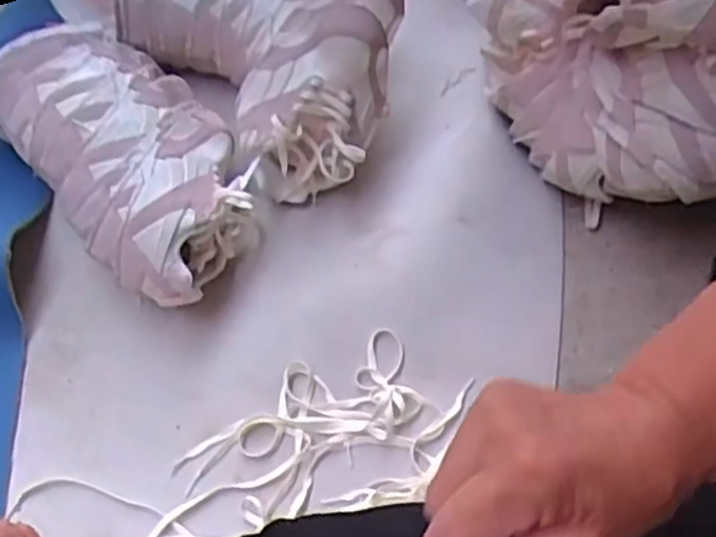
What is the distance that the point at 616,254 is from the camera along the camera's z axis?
0.942 m

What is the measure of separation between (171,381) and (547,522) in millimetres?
630

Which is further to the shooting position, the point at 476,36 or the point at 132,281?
the point at 476,36

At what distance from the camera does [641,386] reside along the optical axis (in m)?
0.323

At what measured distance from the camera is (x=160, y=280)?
839mm

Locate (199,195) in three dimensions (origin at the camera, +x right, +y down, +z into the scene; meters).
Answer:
(-0.166, -0.076, 0.860)

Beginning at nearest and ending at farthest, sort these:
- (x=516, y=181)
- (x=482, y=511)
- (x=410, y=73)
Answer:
(x=482, y=511) → (x=516, y=181) → (x=410, y=73)

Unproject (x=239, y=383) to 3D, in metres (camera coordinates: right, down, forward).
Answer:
(-0.128, 0.125, 0.879)

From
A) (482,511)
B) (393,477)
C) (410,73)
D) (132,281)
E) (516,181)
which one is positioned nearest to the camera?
(482,511)

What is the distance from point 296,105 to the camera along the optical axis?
0.916 metres

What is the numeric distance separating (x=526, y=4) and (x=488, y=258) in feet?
0.944

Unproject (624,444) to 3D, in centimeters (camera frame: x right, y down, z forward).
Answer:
(9.8, 6.5, 30.0)

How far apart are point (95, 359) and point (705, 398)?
699mm

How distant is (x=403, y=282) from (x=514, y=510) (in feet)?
2.206

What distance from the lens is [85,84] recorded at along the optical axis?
0.929 metres

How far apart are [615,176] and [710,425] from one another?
0.576 m

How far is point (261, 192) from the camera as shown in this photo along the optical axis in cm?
98.0

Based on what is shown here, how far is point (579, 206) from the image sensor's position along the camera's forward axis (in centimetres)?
95.9

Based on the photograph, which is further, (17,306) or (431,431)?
(17,306)

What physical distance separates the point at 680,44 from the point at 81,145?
0.610 meters

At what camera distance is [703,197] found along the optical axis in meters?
0.842

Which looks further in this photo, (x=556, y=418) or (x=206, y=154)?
(x=206, y=154)

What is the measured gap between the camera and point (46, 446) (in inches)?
32.50
